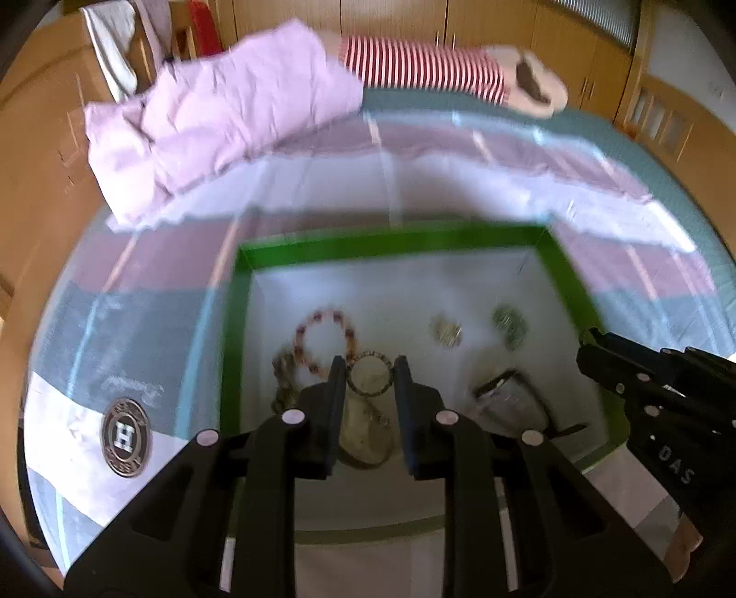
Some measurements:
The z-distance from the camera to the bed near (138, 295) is 261 millimetres.
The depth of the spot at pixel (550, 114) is 628 millimetres.
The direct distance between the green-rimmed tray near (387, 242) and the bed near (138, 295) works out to 300 millimetres.
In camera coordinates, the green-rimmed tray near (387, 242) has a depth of 221 millimetres.
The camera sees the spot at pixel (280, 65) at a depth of 391 millimetres.
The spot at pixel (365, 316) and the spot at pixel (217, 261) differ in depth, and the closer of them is the spot at pixel (365, 316).
